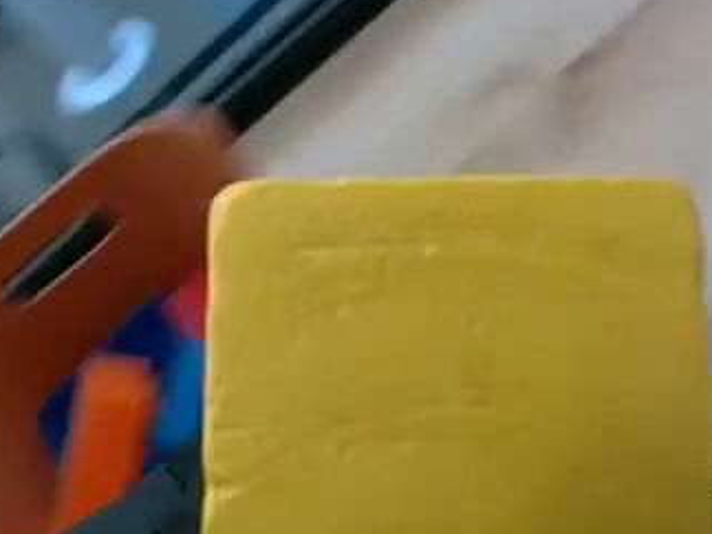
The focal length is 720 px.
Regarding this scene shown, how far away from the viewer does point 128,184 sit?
0.780ft

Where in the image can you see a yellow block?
(452, 411)

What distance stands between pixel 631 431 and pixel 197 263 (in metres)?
0.219

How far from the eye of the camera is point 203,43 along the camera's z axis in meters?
1.795

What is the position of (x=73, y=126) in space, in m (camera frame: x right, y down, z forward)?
(-0.747, -0.369, 1.862)

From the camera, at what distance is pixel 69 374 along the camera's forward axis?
10.33 inches

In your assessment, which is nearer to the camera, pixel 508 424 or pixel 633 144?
pixel 508 424

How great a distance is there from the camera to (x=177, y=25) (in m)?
1.885

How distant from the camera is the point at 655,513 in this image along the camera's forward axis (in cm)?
5.5

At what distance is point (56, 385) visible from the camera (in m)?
0.261

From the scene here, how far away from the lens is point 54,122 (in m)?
1.916

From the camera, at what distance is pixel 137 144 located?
228 millimetres

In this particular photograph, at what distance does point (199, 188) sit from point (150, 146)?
21mm

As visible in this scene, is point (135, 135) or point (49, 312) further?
point (49, 312)

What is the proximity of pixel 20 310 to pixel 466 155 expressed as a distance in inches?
6.77

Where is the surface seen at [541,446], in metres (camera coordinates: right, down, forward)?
(0.015, 0.014, 0.057)

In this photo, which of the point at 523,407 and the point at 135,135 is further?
the point at 135,135

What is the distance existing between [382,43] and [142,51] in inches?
68.19
